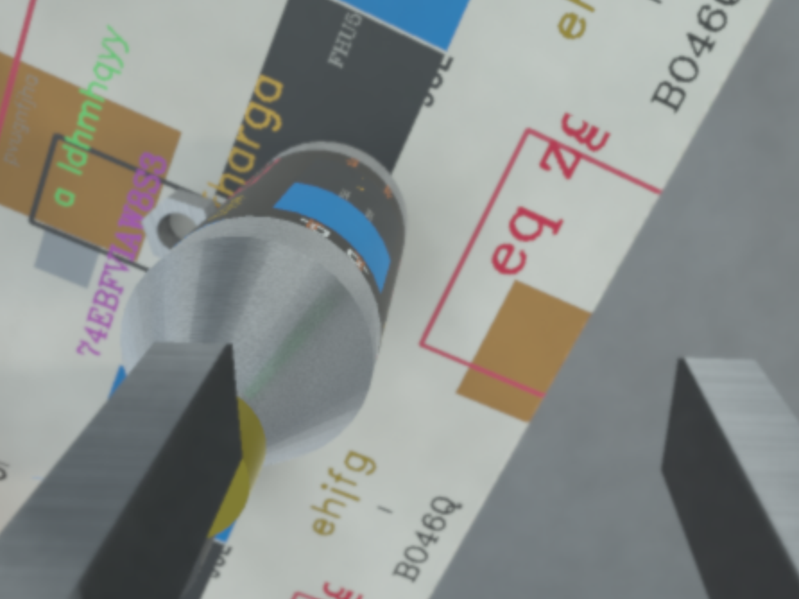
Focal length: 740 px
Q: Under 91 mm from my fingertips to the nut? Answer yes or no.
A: No.
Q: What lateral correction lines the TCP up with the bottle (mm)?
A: Left by 42 mm.
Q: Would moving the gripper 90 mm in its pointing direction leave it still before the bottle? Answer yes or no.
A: No.
